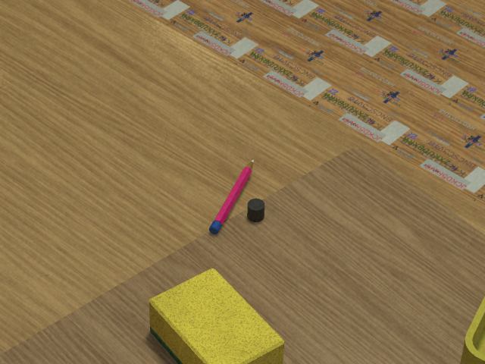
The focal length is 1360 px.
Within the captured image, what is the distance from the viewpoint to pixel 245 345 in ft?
3.443

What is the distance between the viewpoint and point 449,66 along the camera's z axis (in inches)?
104.88

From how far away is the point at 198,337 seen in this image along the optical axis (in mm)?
1054

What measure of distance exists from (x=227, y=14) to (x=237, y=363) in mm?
1807

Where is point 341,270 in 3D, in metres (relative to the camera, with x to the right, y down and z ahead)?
(0.085, 0.076, 1.165)

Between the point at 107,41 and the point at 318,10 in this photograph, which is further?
the point at 318,10

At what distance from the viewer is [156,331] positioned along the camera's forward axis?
3.594ft

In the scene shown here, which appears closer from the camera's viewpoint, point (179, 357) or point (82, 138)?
point (179, 357)

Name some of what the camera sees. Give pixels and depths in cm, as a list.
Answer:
- pencil (231, 199): 121.7 cm

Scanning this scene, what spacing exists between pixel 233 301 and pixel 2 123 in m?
0.348

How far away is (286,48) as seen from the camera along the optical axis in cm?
269.5

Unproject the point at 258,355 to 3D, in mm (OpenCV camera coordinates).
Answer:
(13, 133, 1043)

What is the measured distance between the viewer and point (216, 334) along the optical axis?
105.7cm

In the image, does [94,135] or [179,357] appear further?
[94,135]

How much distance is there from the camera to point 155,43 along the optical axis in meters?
1.403

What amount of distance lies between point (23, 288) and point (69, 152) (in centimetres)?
17.7

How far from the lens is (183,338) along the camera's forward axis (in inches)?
41.52

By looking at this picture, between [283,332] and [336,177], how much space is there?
0.649ft
